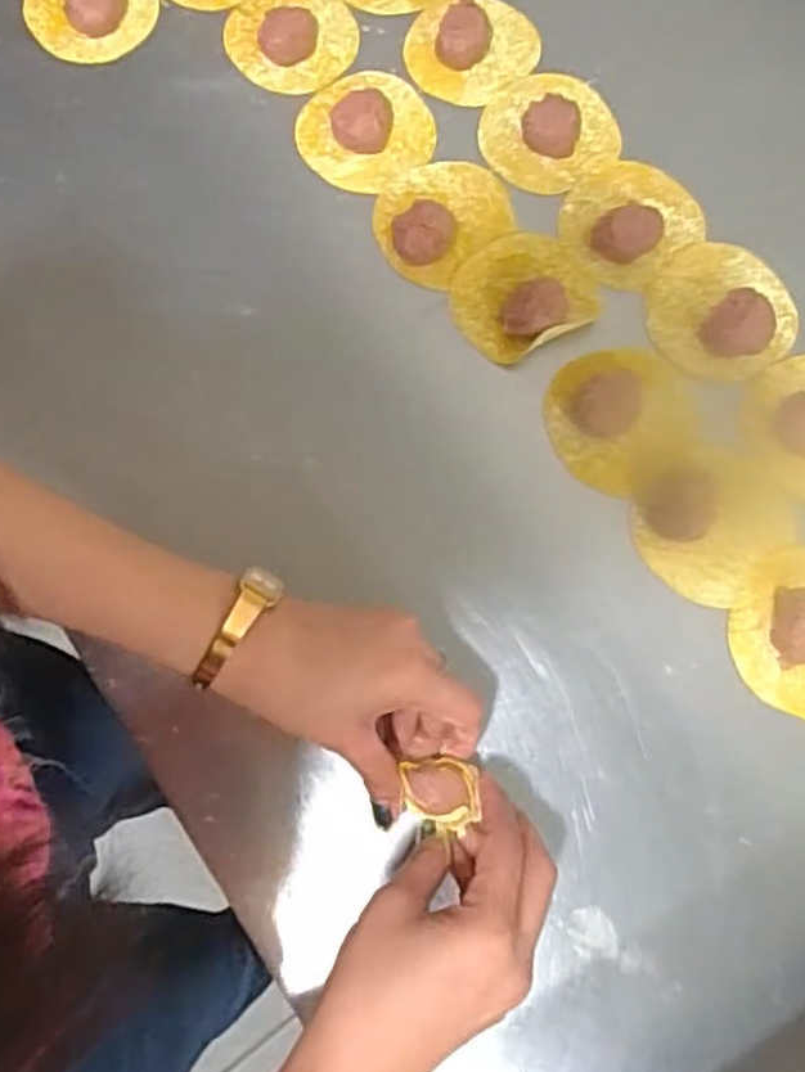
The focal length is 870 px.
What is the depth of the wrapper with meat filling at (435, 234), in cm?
50.7
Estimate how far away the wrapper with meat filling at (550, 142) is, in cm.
52.9
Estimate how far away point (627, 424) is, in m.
0.468
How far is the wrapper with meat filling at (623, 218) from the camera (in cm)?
51.0
